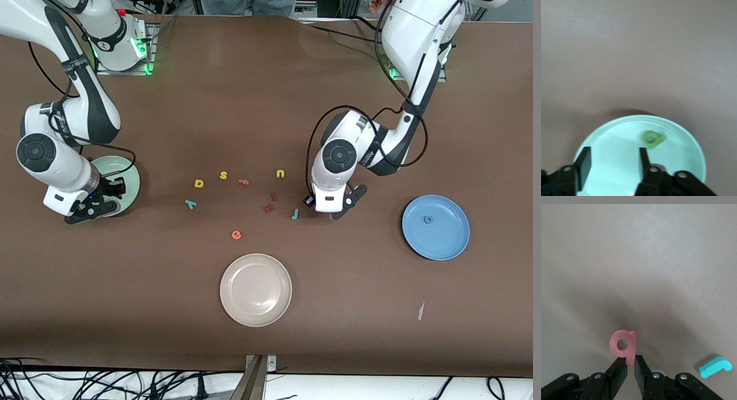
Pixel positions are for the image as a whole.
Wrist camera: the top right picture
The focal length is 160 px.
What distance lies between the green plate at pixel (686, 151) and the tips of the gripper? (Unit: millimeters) about 131 mm
